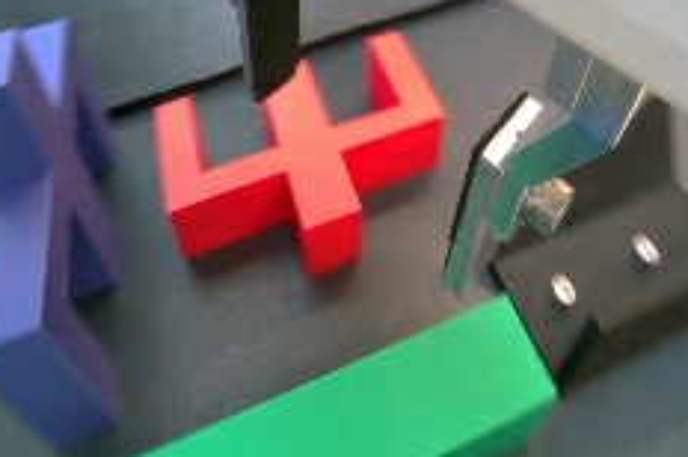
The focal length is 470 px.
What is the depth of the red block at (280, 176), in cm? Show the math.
Real size: about 15.2 cm
Endpoints: (167, 213), (441, 124)
Size in the image = sqrt((441 - 167)^2 + (213 - 124)^2) = 288 px
Depth = focal length * real size / size in the image = 470 * 15.2 / 288 = 24.8 cm
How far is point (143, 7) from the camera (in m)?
0.305
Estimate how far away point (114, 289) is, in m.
0.249
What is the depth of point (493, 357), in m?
0.182
